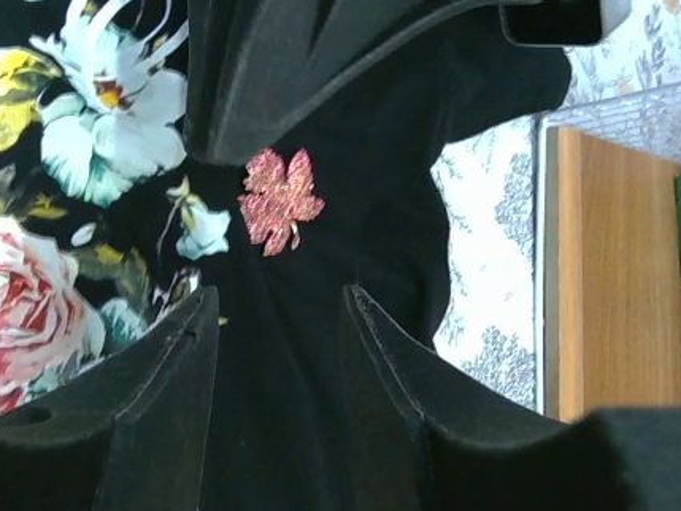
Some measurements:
How do pixel (300, 381) and pixel (364, 494) compare, which is closer to the camera? pixel (364, 494)
Identify the one closer to the camera: pixel (656, 453) or pixel (51, 92). pixel (656, 453)
Pixel (569, 38) — depth? (in inches) approximately 9.4 inches
Given pixel (362, 227) and pixel (537, 354), return the one farther from the camera. pixel (537, 354)
Give me the direct distance from pixel (362, 227) to pixel (656, 453). (in inches) approximately 8.6 inches
how far is pixel (537, 354) from pixel (569, 38) in real life
(in inches) approximately 6.4 inches
In the actual world, pixel (51, 92) is how far from pixel (300, 381)? (in inches) approximately 5.4 inches
